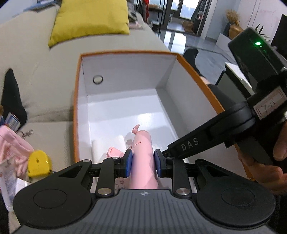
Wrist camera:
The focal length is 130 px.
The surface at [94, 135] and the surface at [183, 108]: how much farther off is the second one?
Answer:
1.8 in.
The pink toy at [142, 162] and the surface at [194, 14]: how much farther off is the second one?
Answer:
91.3 in.
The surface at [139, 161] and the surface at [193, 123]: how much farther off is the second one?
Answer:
5.8 in.
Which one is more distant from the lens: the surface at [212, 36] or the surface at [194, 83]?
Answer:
The surface at [212, 36].
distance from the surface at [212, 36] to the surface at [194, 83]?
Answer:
114.6 in.
